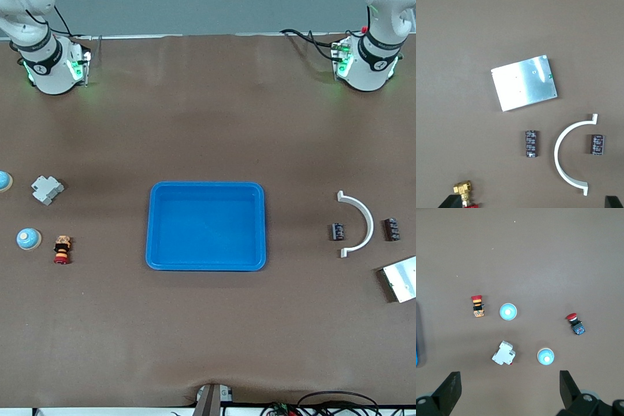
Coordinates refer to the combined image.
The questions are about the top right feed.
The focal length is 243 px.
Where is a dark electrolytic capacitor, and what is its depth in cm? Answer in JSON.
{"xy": [598, 145], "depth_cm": 57.1}
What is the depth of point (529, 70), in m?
0.548
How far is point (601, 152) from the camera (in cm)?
57.3
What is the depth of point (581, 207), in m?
0.612
